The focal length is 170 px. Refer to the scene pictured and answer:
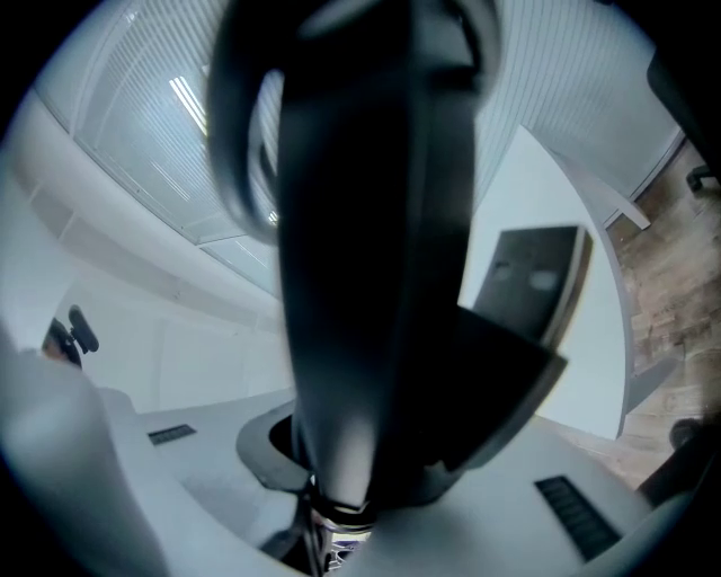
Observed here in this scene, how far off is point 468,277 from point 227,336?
9.450 feet

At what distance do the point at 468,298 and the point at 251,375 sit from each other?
3.309 m

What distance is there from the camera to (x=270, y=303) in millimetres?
2322

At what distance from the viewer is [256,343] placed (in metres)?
2.650

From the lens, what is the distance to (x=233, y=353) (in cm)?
218.7

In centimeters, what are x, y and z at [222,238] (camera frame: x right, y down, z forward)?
(-87.0, -34.3, 86.5)

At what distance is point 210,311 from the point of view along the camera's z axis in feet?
5.830

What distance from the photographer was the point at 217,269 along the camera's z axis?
51.45 inches

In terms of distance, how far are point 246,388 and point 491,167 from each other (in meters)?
3.613

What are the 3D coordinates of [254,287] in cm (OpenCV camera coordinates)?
(-118.5, -5.6, 169.7)

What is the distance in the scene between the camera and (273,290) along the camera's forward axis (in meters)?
1.694

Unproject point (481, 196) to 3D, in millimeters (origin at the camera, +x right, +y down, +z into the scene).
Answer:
(389, -313, 442)

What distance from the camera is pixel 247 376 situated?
2389 millimetres

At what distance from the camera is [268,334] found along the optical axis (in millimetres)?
2926

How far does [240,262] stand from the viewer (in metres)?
1.151
